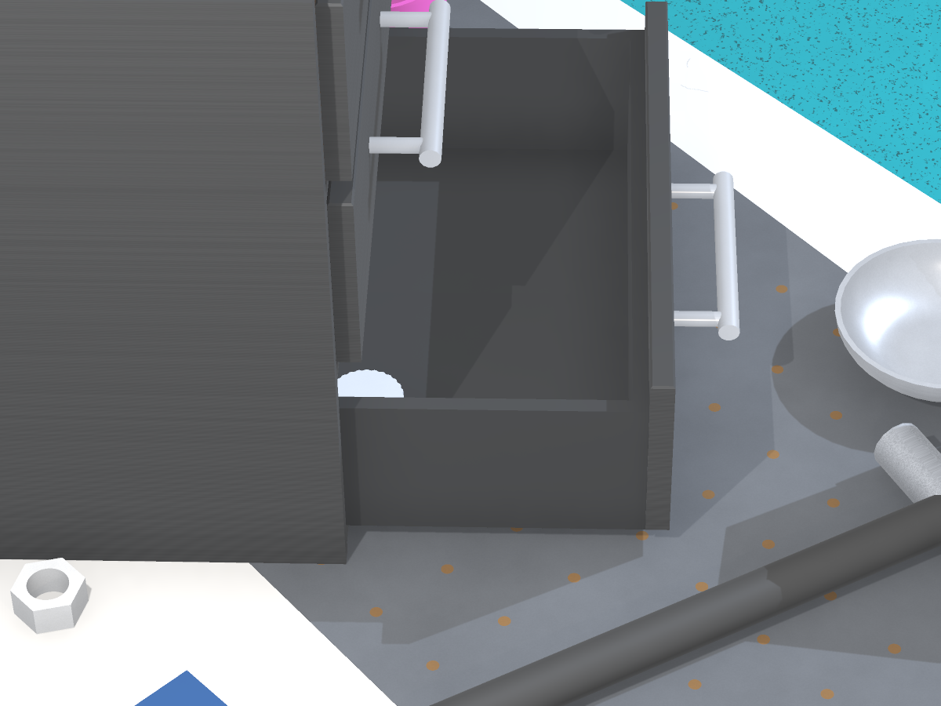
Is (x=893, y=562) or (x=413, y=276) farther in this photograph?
(x=413, y=276)

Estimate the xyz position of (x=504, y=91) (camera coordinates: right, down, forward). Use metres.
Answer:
(0.019, -0.146, 1.757)

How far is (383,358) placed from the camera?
1.66m

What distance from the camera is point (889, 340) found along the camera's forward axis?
66.15 inches

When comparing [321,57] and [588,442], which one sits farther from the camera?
[588,442]

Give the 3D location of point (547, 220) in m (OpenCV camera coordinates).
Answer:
(0.043, -0.073, 1.740)

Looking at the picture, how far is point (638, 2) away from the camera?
303.5 cm

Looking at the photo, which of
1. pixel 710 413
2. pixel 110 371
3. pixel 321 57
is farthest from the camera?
pixel 710 413

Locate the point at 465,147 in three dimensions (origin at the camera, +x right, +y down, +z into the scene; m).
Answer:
(-0.003, -0.116, 1.786)

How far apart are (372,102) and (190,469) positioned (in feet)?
0.66

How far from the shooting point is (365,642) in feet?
5.04

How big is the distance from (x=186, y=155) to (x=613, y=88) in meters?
0.42

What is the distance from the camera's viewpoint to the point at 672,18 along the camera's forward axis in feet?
9.90

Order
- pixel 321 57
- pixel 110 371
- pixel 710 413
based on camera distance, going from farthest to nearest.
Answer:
1. pixel 710 413
2. pixel 110 371
3. pixel 321 57

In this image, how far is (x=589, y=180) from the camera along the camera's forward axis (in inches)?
69.45

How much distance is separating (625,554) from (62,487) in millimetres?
282

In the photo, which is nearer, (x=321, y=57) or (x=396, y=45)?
(x=321, y=57)

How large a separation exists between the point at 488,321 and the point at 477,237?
6.8 cm

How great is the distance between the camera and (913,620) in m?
1.54

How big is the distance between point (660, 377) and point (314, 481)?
176mm

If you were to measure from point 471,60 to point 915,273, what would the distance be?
0.27 metres

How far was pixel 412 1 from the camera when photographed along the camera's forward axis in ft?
5.80

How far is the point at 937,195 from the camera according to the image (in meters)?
2.82
